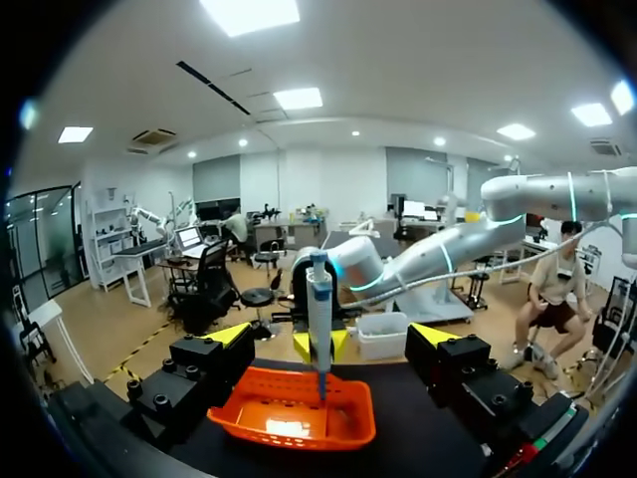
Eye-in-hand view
- From this vantage point, how far off is the surface at <227, 87>? Give it in feet. Round it. Leave out the unit.
= 6
- The surface at <382, 150> — depth? Give it in feet. Round it. Leave out the unit.
= 15
- Say the depth of the surface at <496, 199>. Give it in feet. Round it. Leave out the unit.
= 1
